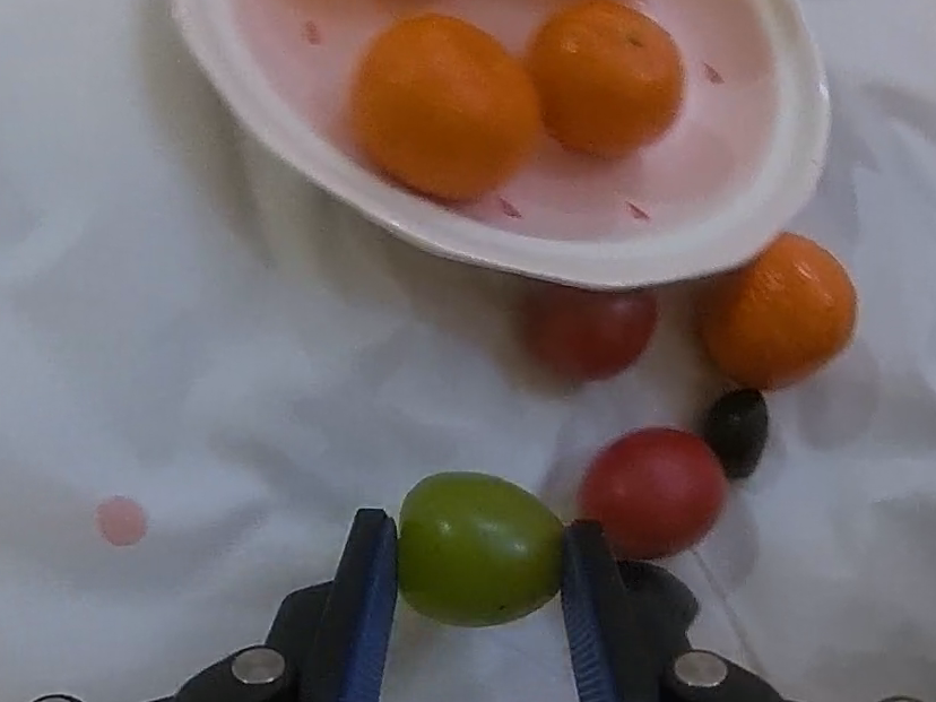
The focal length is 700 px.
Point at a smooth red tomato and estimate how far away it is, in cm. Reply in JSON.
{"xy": [591, 328], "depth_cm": 16.0}
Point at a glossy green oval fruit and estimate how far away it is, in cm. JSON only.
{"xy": [481, 565], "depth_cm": 12.0}
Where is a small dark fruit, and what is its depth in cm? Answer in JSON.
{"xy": [738, 430], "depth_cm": 17.3}
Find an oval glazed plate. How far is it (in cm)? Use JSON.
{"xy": [795, 88], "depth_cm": 19.5}
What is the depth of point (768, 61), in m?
0.201
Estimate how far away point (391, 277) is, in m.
0.158
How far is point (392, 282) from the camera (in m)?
0.158
